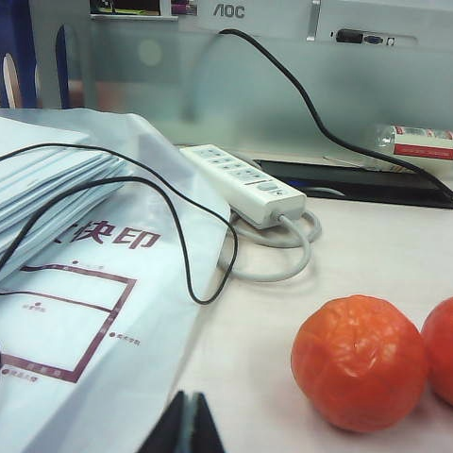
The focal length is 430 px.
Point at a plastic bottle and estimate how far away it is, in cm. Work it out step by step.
Location: (441, 151)
Edge pixels: (441, 174), (446, 130)
Size in pixels = √((446 - 441)² + (174 - 130)²) = 44 px
Physical size ≈ 6.1 cm
Depth = focal length · physical size / size in pixels = 430 · 6.1 / 44 = 59.6 cm
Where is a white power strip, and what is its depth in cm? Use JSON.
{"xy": [254, 193], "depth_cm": 44.2}
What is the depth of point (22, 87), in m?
0.490
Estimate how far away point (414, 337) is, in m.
0.243
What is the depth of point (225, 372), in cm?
29.4
